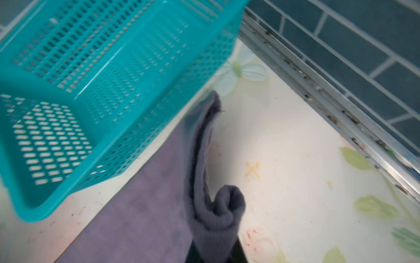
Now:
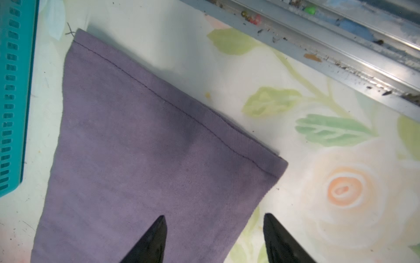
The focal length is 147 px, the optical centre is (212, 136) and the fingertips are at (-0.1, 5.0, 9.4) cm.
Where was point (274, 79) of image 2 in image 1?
[380, 194]
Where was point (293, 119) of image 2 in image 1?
[390, 226]
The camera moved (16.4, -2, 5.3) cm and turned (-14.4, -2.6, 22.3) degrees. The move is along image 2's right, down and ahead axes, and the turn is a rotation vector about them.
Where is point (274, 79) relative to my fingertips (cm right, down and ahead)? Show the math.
In image 1: (380, 194)
Lens distortion: small
Corrected for the turn = (380, 194) rotated by (14.4, 2.6, -22.3) degrees = (397, 87)
Parallax in x = 397 - 274 = 123 px
Pixels from centre = 397 - 212 = 185 px
Depth = (focal length * move right - pixels from centre * move ahead) / parallax = (147 * 16.4 - 185 * 5.3) / 123 = (2410.8 - 980.5) / 123 = 1430.3 / 123 = 11.6 cm
Right of the camera: about 4.8 cm
Down from the camera: about -4.3 cm
Offset = (right, down, depth) - fingertips = (4.8, -4.3, 11.6) - (-0.1, 5.0, 9.4) = (4.9, -9.3, 2.2) cm
If I closed now, would that point be between the fingertips? no
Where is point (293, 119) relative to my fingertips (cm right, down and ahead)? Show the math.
In image 1: (390, 226)
Lens distortion: small
Corrected for the turn = (390, 226) rotated by (14.4, 2.6, -22.3) degrees = (410, 114)
Parallax in x = 410 - 293 = 117 px
Pixels from centre = 410 - 212 = 198 px
Depth = (focal length * move right - pixels from centre * move ahead) / parallax = (147 * 16.4 - 198 * 5.3) / 117 = (2410.8 - 1049.4) / 117 = 1361.4 / 117 = 11.6 cm
Right of the camera = (x - centre x) * depth / focal length = (293 - 212) * 11.6 / 147 = 6.4 cm
Down from the camera = (y - centre y) * depth / focal length = (119 - 136) * 11.6 / 147 = -1.3 cm
Offset = (right, down, depth) - fingertips = (6.4, -1.3, 11.6) - (-0.1, 5.0, 9.4) = (6.5, -6.3, 2.2) cm
If I closed now, would that point be between the fingertips? no
